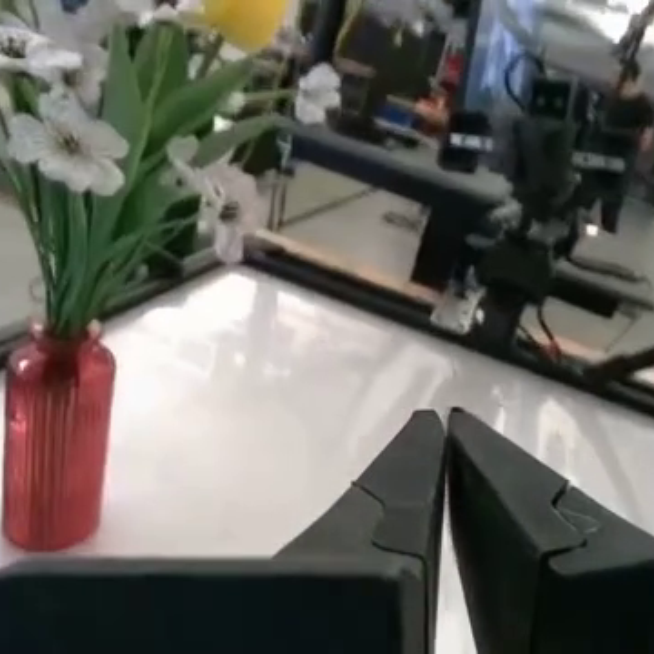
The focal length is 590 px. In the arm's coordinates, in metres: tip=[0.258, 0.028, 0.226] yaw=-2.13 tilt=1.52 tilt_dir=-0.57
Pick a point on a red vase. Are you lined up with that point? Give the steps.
Red vase: pixel (59, 436)
Where the gripper would land, going straight down: below the picture
Gap right in the picture ≈ -0.146 m
Gap up in the picture ≈ 0.165 m
Picture right, in the arm's axes = (cos(yaw), sin(yaw)) = (cos(-2.13), sin(-2.13)) = (-0.531, -0.848)
Picture up, in the arm's axes = (-sin(yaw), cos(yaw)) = (0.848, -0.531)
Move = gap right · picture right + gap up · picture up = -0.146 · (-0.531, -0.848) + 0.165 · (0.848, -0.531) = (0.217, 0.036) m
Target = tip + move = (0.258, 0.028) + (0.217, 0.036) = (0.475, 0.064) m
Length of the move = √(0.217² + 0.036²) = 0.220 m
Lined up (within 0.02 m)? 0.220 ≥ 0.02, so no
